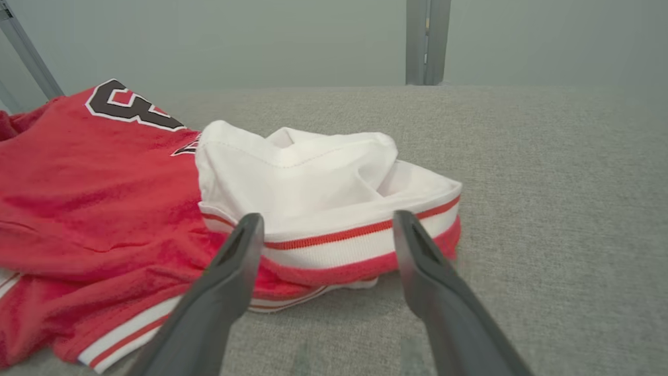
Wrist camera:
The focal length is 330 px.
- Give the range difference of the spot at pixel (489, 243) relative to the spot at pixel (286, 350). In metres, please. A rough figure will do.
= 0.03
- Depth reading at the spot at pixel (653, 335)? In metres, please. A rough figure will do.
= 0.14
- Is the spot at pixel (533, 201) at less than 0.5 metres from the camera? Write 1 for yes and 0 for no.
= 1
